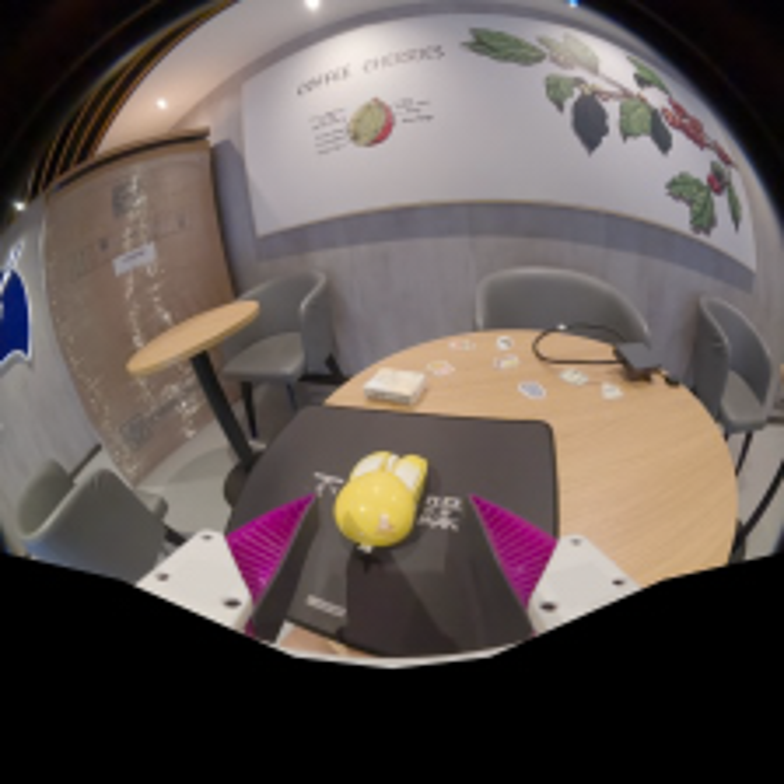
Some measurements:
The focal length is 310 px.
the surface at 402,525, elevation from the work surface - 2.6 cm
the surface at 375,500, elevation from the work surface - 4.2 cm
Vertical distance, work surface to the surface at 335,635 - 0.0 cm
